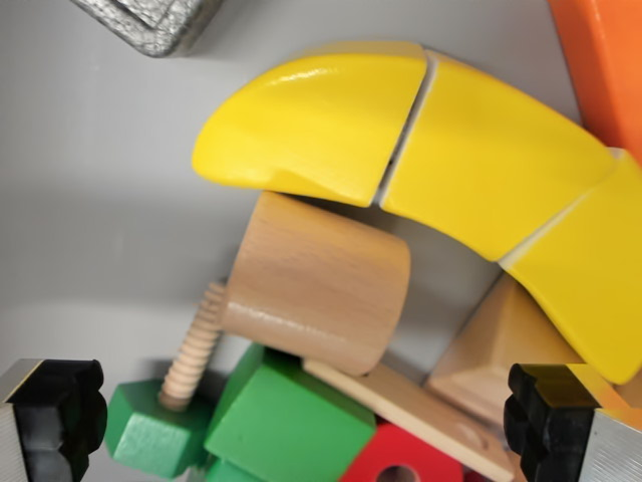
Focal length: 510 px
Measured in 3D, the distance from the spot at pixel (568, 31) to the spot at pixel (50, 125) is 0.151 m.
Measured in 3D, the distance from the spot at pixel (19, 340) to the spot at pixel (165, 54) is 0.111 m.
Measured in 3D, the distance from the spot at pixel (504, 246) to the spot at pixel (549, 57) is 0.059 m.
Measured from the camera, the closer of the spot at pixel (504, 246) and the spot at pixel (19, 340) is the spot at pixel (504, 246).
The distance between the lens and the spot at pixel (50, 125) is 0.152 m.
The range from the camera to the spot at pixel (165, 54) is 0.126 m.
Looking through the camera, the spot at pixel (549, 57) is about 0.150 m away.
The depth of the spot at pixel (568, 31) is 0.143 m.
